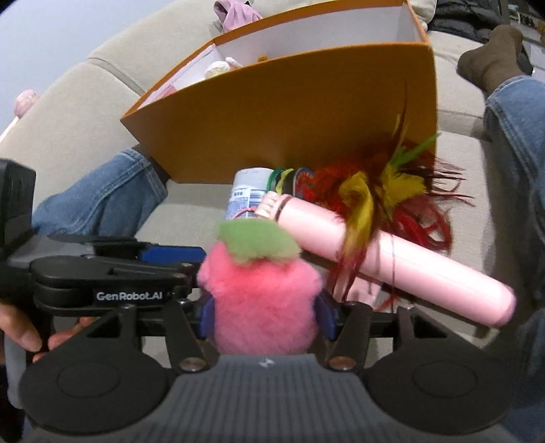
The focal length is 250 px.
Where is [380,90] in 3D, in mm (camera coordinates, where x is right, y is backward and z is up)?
(59, -109, 73)

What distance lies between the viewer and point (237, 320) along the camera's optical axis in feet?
0.331

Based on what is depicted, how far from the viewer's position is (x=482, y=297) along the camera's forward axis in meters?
0.098

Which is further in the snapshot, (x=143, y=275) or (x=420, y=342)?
(x=143, y=275)

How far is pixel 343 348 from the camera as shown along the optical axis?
63 millimetres

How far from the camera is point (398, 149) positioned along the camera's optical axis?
12.6 cm

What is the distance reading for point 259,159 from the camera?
0.679 feet

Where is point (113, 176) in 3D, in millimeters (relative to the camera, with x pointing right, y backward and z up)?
(-192, -270, 67)

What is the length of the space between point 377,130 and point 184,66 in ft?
0.934

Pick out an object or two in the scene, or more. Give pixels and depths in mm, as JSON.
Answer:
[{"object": "pink cylinder", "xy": [392, 266], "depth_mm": 123}, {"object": "fluffy pink strawberry plush", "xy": [262, 296], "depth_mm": 100}]

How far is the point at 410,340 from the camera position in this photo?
6.0cm

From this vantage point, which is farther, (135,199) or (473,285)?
(135,199)

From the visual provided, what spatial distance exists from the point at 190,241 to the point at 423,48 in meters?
0.240

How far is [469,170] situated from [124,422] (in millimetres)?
259

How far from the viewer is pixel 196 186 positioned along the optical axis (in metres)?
0.289

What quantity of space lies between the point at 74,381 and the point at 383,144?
0.176 m

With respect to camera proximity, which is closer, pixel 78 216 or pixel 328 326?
pixel 328 326

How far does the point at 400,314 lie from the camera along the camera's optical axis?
7.7 cm
